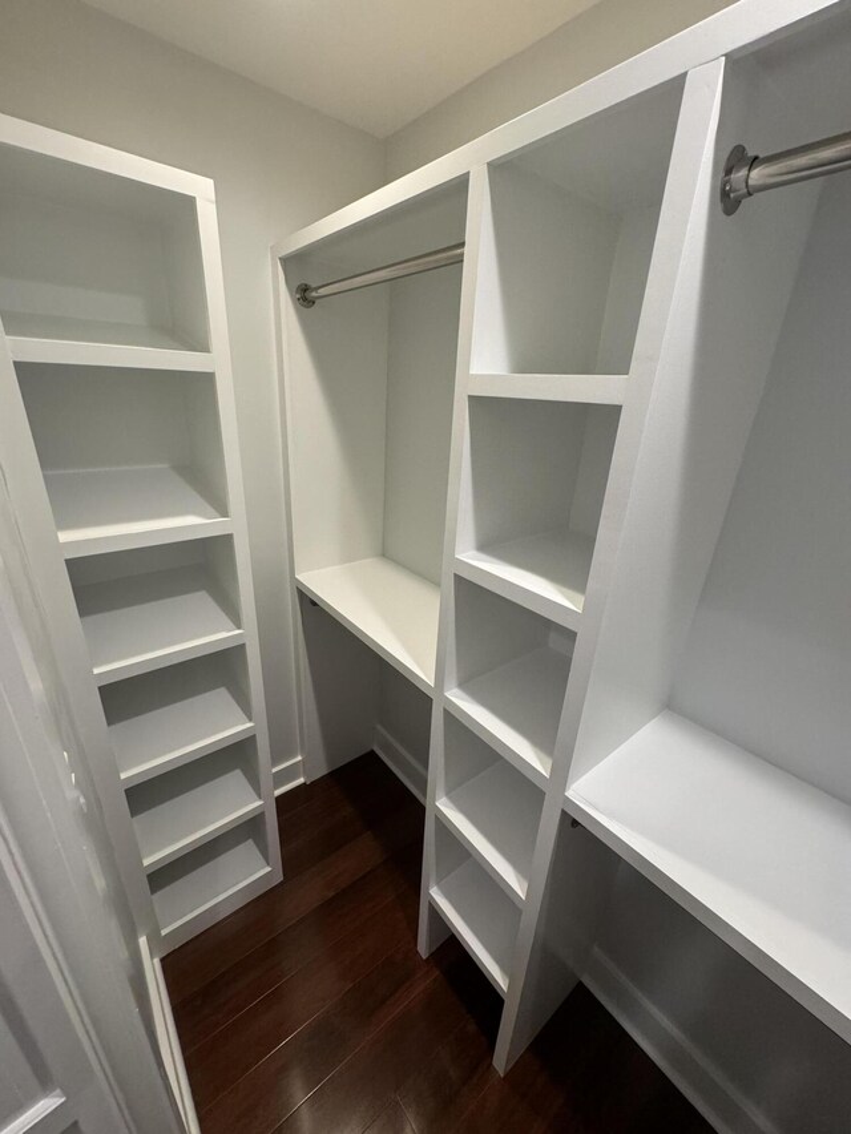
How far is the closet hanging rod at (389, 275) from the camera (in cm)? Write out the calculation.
Endpoints: (295, 298), (463, 255)
Real size ≈ 39.7 cm
Size in pixels = √((463 − 295)² + (298 − 255)²) = 173 px
Focal length ≈ 450 px
Depth = focal length × real size ÷ size in pixels = 450 × 39.7 ÷ 173 = 103.3 cm
